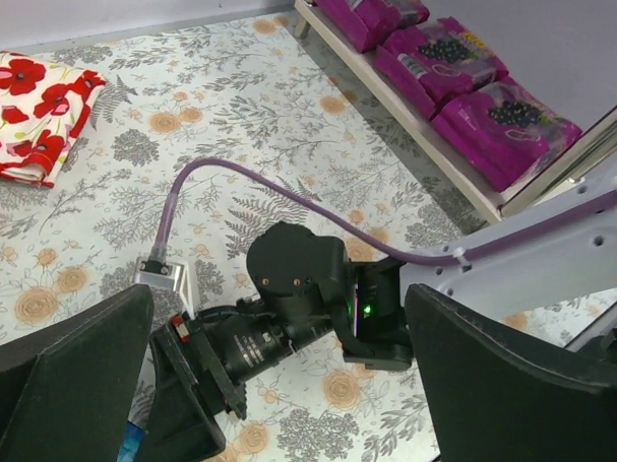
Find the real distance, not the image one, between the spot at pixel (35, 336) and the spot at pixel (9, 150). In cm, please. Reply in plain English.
About 48 centimeters.
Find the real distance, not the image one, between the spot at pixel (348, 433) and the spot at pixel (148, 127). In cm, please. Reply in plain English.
About 45 centimeters.
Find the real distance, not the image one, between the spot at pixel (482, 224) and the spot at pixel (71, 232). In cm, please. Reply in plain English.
About 55 centimeters.
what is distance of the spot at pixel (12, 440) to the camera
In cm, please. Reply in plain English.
That's 7 centimeters.
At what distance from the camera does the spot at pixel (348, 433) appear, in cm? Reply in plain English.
It's roughly 45 centimeters from the lens.
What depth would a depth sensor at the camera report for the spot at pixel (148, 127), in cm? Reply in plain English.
About 58 centimeters from the camera.
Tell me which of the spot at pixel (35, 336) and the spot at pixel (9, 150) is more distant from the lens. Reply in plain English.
The spot at pixel (9, 150), I'd say.
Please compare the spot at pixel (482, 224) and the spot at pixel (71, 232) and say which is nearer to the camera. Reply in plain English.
The spot at pixel (71, 232) sits closer.
